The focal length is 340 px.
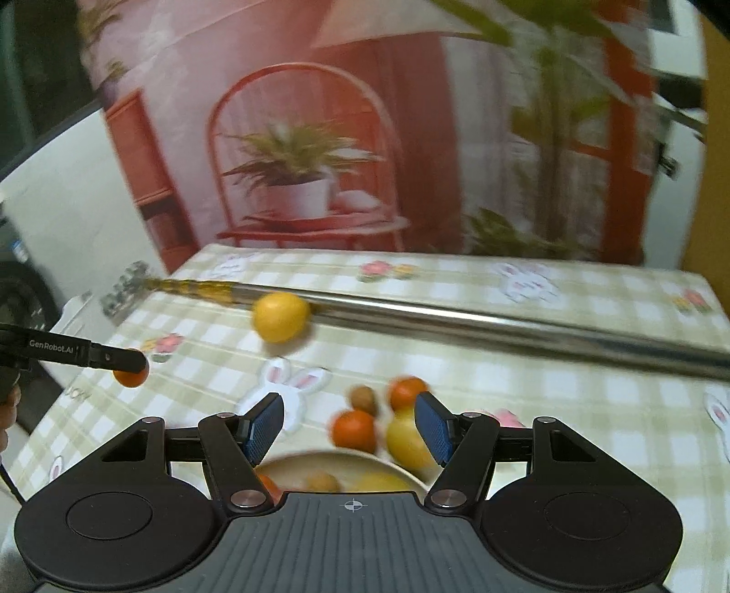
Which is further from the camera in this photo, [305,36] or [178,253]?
[178,253]

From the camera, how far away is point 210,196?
28.62 inches

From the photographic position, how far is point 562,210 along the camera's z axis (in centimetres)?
51.3

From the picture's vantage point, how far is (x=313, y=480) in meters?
0.22

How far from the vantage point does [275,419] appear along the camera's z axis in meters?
0.12

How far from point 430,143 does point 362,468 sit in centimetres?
52.9

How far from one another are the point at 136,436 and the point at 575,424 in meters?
0.29

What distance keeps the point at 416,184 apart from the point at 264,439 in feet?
1.92

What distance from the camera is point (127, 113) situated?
0.60 meters

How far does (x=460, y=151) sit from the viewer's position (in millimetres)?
521

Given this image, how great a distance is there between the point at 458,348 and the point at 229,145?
61.6cm

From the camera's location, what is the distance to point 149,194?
29.84 inches

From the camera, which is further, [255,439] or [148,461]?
[255,439]

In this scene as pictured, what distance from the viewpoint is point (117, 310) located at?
0.58 m

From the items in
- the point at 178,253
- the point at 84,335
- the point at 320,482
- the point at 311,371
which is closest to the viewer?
the point at 320,482

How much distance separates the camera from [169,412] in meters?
0.33

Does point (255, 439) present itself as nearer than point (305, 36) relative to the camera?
Yes

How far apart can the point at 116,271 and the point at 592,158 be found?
5.339 feet

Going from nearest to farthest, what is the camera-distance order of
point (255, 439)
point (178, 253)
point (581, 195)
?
point (255, 439) < point (581, 195) < point (178, 253)

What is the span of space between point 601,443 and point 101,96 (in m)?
1.16

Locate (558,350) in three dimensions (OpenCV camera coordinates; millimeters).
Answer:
(197, 28, 278)

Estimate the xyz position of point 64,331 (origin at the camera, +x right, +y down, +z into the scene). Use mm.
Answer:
(-1001, 39, 896)

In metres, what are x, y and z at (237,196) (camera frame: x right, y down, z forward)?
(-0.253, -0.282, 0.714)
